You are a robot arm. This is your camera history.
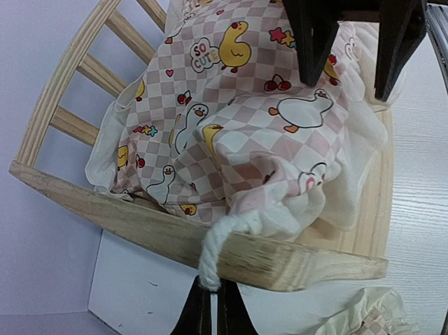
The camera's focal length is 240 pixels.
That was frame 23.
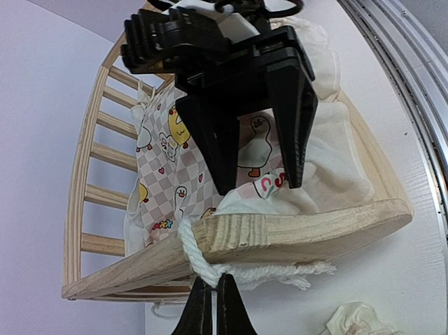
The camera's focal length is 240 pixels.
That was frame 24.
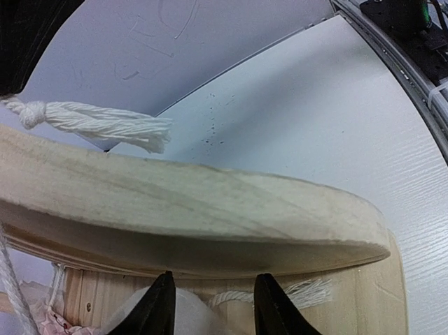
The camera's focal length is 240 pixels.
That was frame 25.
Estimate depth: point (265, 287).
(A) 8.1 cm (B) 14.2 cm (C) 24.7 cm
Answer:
A
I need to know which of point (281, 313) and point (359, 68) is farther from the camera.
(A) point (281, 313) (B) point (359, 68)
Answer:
B
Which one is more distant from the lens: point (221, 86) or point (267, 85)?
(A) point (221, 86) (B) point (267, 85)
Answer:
A
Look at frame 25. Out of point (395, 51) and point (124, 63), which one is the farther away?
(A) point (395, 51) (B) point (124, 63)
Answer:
B
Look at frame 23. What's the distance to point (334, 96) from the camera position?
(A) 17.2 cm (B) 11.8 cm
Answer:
A
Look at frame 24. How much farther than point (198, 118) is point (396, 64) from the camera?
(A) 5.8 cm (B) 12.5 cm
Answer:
B
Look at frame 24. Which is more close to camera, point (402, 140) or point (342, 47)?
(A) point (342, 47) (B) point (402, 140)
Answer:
B
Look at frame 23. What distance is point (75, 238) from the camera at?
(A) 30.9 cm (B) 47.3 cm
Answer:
B
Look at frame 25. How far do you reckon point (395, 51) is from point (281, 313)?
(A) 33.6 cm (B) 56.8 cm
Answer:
A
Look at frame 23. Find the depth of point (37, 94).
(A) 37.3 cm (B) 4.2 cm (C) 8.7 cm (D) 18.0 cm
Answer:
A
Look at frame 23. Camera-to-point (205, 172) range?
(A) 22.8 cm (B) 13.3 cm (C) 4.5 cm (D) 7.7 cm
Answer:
A
